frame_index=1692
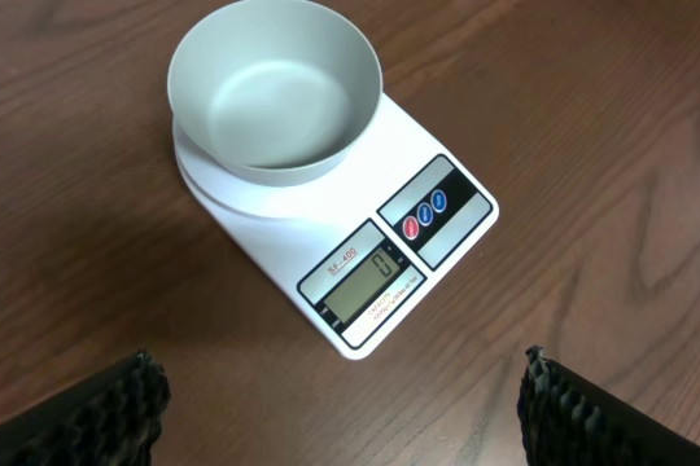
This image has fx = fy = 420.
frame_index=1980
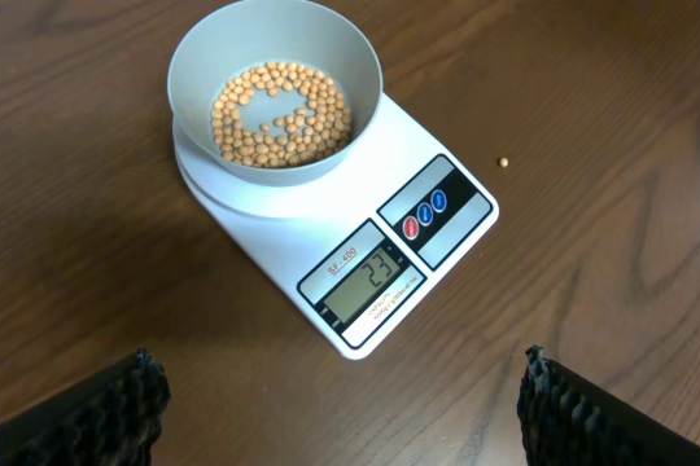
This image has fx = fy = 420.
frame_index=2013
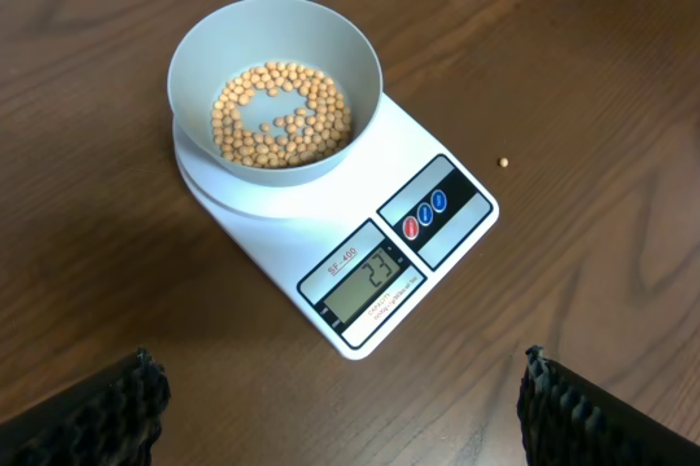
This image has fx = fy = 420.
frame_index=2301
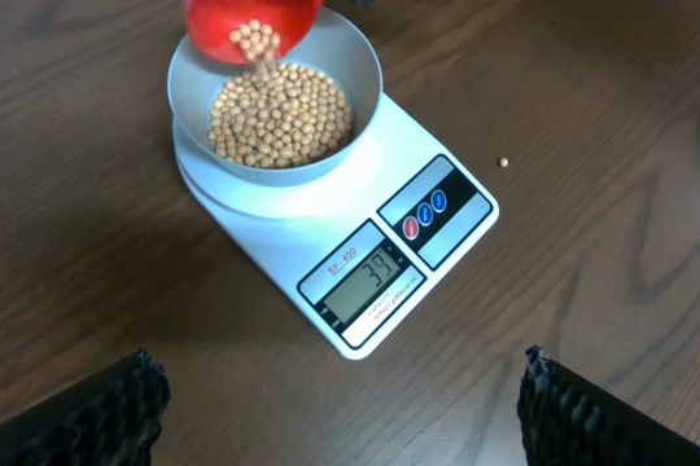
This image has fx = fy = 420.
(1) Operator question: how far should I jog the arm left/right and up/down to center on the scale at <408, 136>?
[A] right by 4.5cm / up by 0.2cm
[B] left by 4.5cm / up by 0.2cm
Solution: [A] right by 4.5cm / up by 0.2cm
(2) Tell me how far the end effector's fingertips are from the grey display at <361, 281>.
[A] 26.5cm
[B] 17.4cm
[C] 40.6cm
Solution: [B] 17.4cm
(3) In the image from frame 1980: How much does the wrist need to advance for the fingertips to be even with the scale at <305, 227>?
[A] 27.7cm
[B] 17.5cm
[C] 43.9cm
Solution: [B] 17.5cm
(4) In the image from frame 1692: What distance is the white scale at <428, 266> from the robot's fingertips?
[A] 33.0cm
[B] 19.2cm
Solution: [B] 19.2cm
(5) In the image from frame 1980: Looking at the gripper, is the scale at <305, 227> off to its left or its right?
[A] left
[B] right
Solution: [A] left
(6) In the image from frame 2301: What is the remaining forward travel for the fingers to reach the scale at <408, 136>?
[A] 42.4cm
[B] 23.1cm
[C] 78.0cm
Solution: [B] 23.1cm
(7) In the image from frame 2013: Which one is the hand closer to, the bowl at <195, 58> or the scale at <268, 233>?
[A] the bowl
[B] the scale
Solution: [B] the scale
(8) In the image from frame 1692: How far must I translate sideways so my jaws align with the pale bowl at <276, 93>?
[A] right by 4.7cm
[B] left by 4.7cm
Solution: [B] left by 4.7cm
